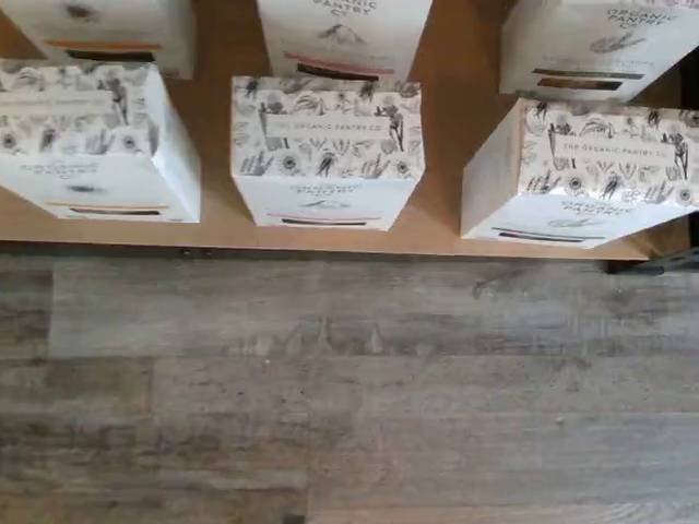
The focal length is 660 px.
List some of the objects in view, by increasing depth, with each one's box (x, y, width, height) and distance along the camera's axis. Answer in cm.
white patterned box: [0, 60, 201, 163], 40.1 cm
white patterned box: [232, 76, 193, 154], 41.1 cm
white patterned box: [462, 99, 237, 149], 41.5 cm
white patterned box: [258, 0, 173, 81], 49.9 cm
white patterned box: [0, 0, 197, 79], 51.8 cm
white patterned box: [500, 0, 199, 102], 52.0 cm

